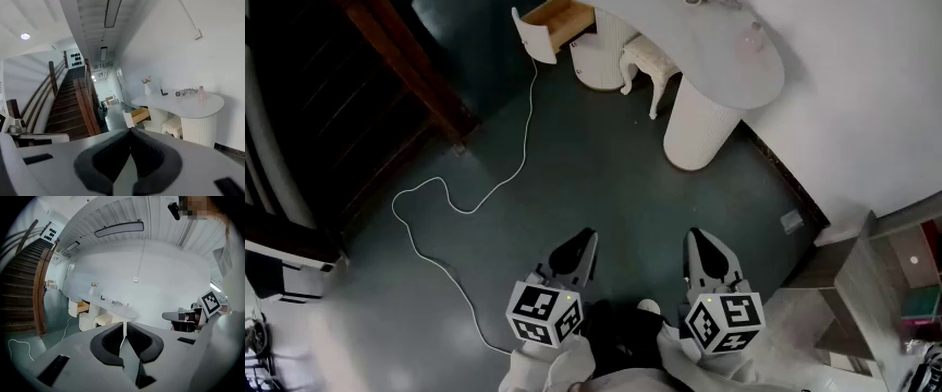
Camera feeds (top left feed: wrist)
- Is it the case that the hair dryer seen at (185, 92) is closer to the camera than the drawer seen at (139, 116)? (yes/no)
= Yes.
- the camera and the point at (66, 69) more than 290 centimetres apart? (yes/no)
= Yes.
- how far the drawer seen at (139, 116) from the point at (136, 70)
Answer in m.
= 1.436
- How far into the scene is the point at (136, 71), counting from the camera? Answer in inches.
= 84.3
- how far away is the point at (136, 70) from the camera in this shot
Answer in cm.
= 216.7
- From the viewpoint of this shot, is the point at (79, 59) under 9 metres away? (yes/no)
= Yes.
